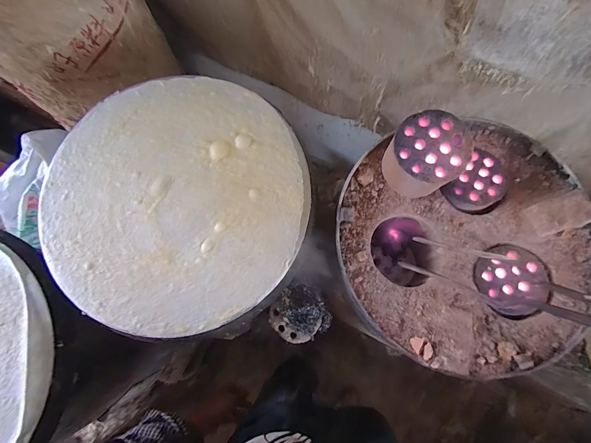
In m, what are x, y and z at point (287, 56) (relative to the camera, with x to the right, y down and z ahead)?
(-0.019, -0.394, 0.758)

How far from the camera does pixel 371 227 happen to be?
0.488 meters

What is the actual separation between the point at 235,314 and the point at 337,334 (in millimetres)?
796

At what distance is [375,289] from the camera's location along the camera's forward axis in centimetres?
46.0

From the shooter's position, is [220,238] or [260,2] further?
[260,2]

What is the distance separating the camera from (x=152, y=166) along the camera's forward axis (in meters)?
0.467

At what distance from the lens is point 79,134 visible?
478 mm

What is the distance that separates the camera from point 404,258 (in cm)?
56.5

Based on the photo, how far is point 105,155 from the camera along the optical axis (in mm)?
472

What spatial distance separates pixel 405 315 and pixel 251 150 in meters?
0.328

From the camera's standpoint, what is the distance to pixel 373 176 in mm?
505

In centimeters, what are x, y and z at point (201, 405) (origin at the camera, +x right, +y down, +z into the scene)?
(-33.4, 65.3, 113.1)

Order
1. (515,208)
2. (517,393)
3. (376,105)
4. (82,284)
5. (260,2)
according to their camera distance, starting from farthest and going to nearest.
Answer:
(517,393) > (376,105) > (260,2) > (515,208) > (82,284)

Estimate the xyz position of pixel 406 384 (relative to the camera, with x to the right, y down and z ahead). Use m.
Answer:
(0.399, 0.585, 1.141)

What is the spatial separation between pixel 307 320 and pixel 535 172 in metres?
0.439

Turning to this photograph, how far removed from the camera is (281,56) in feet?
2.523

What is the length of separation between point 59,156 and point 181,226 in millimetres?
221

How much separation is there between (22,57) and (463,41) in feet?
2.528

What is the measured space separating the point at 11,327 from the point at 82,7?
1.742ft

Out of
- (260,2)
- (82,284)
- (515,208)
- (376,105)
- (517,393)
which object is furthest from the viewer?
(517,393)

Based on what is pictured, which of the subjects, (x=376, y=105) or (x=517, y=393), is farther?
(x=517, y=393)

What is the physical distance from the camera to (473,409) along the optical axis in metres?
1.130

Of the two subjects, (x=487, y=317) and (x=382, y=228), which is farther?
(x=382, y=228)
